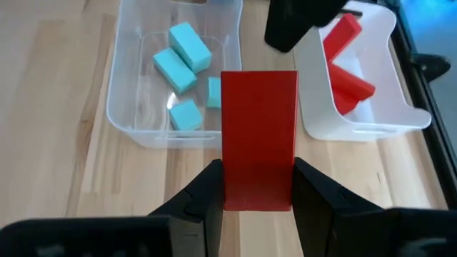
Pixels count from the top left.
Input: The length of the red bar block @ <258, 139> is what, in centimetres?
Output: 5.8 centimetres
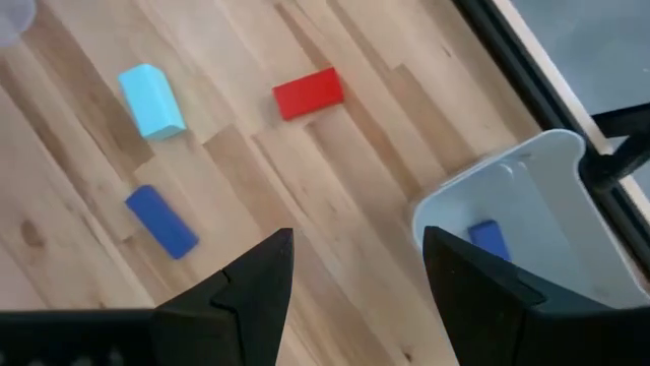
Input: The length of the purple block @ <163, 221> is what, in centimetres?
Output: 7.8 centimetres
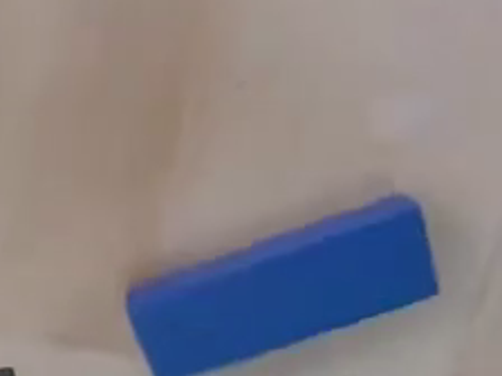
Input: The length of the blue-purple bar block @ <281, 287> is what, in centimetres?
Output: 7.7 centimetres
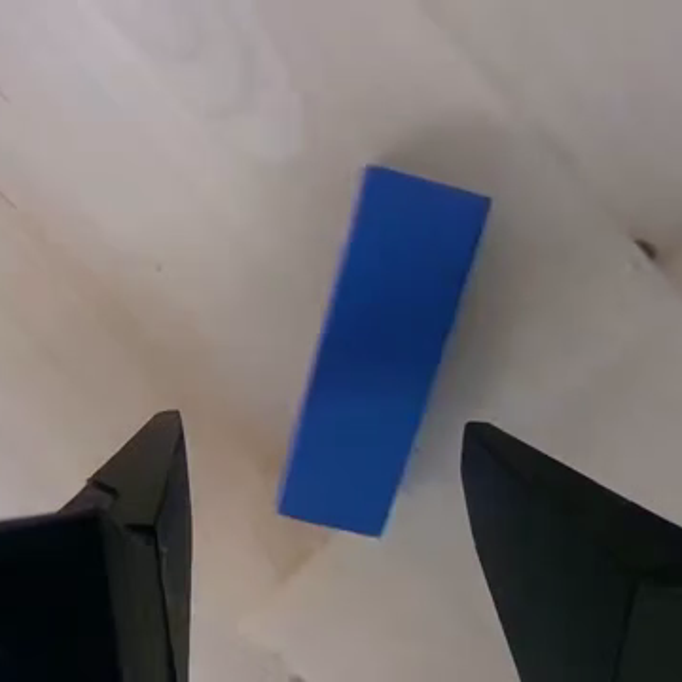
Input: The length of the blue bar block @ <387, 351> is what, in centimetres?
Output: 7.2 centimetres
